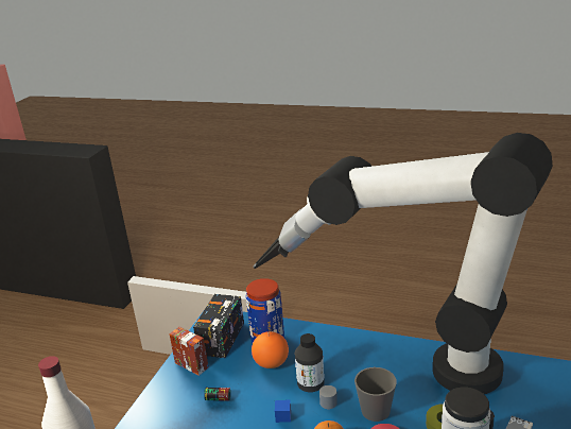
camera range to the bottle located at [309, 364] (feet) = 4.2
farthest of the spot at pixel [422, 333] and the spot at pixel [178, 377] = spot at pixel [422, 333]
the spot at pixel [523, 211]/the spot at pixel [452, 385] closer to camera = spot at pixel [523, 211]
